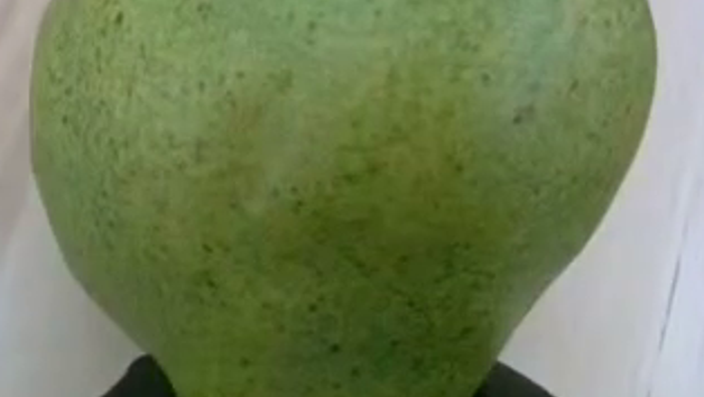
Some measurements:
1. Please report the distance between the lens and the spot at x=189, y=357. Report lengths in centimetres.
About 8.3 cm.
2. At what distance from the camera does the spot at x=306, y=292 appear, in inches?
About 3.1 in.
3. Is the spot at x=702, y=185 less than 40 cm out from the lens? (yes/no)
Yes
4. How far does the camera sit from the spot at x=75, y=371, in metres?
About 0.130 m from the camera.
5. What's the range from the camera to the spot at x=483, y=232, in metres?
That's 0.079 m.
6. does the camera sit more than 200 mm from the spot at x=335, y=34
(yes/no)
No
